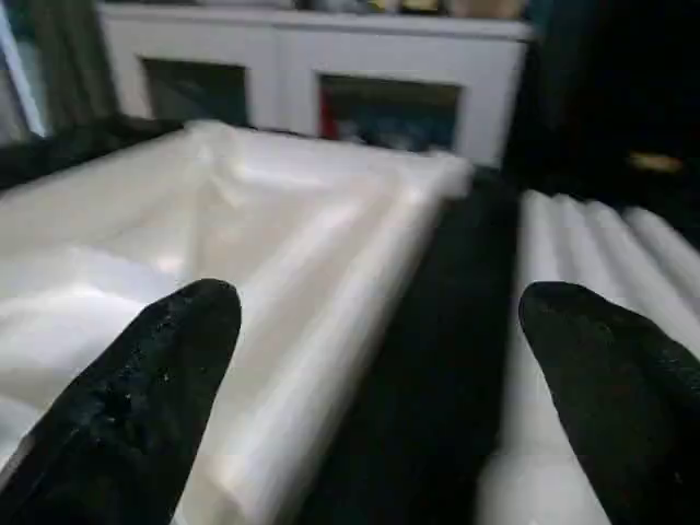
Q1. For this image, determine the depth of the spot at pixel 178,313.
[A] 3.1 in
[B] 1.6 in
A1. A

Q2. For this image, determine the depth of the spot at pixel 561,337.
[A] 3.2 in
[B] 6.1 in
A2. A

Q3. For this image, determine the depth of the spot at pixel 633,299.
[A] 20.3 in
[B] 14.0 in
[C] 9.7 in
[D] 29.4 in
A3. C

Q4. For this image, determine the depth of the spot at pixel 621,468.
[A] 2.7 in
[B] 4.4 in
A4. A

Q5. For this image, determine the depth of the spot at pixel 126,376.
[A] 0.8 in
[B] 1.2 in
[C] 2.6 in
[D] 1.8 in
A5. C

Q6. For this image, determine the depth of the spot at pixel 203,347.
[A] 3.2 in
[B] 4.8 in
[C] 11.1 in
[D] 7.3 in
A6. A

